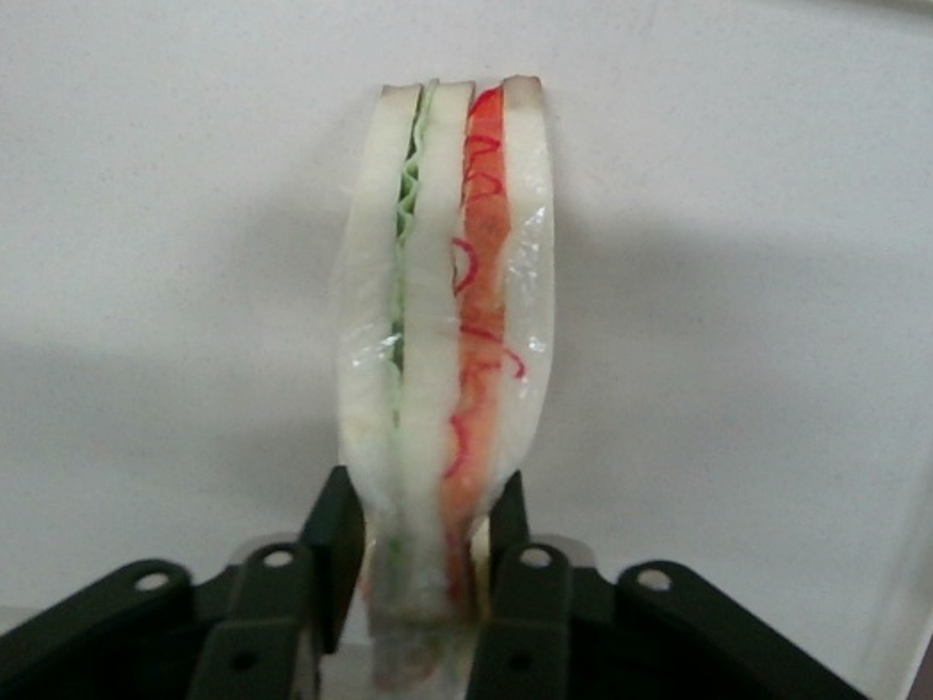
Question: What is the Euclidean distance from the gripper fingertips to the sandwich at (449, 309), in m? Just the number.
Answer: 0.051

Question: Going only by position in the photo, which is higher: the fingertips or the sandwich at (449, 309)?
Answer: the sandwich at (449, 309)

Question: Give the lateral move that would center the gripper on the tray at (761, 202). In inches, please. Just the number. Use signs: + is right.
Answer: +3.9

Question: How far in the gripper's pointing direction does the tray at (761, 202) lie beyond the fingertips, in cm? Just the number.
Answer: 6.0

